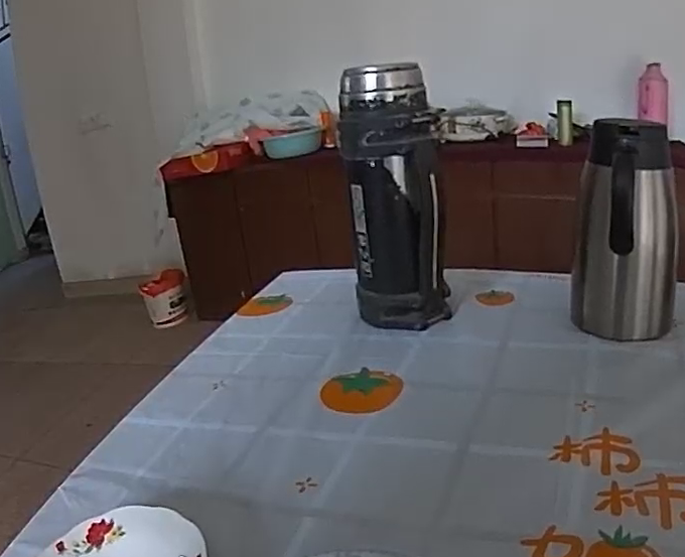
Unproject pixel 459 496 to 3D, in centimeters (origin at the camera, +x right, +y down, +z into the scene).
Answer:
(9.3, 17.4, 46.7)

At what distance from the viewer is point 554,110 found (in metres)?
2.59

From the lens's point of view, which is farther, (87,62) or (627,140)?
(87,62)

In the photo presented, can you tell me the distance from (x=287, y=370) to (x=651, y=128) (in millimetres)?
499

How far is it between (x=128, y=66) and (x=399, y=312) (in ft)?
10.71

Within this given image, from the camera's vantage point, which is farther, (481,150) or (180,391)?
(481,150)

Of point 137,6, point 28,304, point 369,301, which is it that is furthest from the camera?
point 28,304

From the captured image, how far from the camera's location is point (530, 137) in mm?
2429

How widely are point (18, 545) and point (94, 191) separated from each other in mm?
3724

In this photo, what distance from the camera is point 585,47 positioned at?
2441 millimetres

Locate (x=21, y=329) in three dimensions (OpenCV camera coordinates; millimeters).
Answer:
(-2267, 198, 3938)

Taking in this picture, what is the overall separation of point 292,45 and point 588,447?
2917 millimetres

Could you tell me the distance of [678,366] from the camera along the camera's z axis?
601 millimetres

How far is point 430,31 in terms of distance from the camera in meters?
2.72

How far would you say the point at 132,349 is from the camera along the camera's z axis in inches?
123.19

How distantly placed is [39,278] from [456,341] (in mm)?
5285

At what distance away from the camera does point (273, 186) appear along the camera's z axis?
279.1 centimetres

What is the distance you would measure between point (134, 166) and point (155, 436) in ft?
10.86

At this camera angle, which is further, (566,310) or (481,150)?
(481,150)

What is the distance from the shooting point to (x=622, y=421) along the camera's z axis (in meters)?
0.52

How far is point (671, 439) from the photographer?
484mm

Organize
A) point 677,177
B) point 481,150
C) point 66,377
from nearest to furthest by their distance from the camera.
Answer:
point 677,177 < point 481,150 < point 66,377

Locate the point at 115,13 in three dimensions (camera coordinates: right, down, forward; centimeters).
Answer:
(-140.9, -166.1, 332.3)
